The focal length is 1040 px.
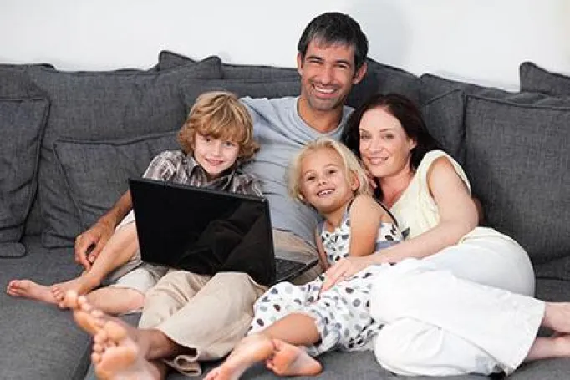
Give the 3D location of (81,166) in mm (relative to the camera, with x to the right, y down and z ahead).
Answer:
(-555, -64, 2824)

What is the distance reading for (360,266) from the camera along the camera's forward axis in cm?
237

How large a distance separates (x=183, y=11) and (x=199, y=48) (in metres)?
0.13

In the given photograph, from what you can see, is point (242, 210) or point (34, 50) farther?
point (34, 50)

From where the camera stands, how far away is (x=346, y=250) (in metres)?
2.56

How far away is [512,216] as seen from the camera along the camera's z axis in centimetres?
270

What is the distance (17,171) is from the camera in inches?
113

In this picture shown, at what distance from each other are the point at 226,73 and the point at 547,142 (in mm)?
991

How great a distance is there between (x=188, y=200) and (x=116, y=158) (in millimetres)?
619

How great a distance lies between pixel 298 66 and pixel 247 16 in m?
0.42

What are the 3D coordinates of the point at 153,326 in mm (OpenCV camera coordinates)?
(-283, 293, 2227)

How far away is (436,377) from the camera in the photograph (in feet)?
6.79

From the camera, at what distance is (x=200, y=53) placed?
10.8 ft

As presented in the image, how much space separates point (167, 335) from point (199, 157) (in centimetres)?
66

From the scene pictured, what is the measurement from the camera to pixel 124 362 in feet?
6.42

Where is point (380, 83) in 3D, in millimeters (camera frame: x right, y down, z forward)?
(276, -306, 2980)

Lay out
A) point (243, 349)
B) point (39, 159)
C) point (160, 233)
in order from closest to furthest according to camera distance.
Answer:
point (243, 349), point (160, 233), point (39, 159)

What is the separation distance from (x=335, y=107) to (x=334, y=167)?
285mm

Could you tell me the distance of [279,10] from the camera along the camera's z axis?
324cm

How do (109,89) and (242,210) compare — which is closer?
(242,210)

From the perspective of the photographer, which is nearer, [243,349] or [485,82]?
[243,349]

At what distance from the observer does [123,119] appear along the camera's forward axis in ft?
9.61

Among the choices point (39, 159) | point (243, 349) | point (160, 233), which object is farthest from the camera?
point (39, 159)
